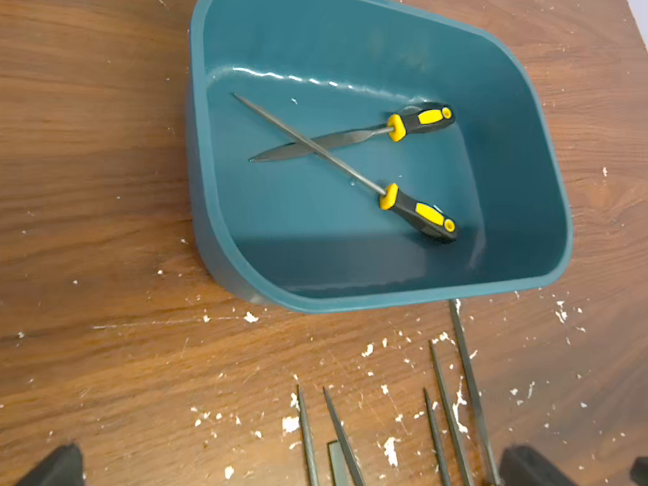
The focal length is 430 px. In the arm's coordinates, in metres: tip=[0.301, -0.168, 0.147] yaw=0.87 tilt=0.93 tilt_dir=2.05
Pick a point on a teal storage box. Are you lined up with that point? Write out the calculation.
Teal storage box: at (298, 221)
Where the gripper would land if it went straight down: (163, 419)
Error right in the image ≈ 0.070 m
Error up in the image ≈ 0.102 m
Image right, in the arm's axes = (cos(yaw), sin(yaw)) = (cos(0.87), sin(0.87)) = (0.645, 0.764)
Image up, in the arm's axes = (-sin(yaw), cos(yaw)) = (-0.764, 0.645)
Move = error right × image right + error up × image up = 0.070 × (0.645, 0.764) + 0.102 × (-0.764, 0.645) = (-0.033, 0.119) m
Goal = tip + move = (0.301, -0.168) + (-0.033, 0.119) = (0.268, -0.049) m
Distance to move = √((-0.033)² + 0.119²) = 0.123 m
Lined up (within 0.02 m)? 0.123 ≥ 0.02, so no
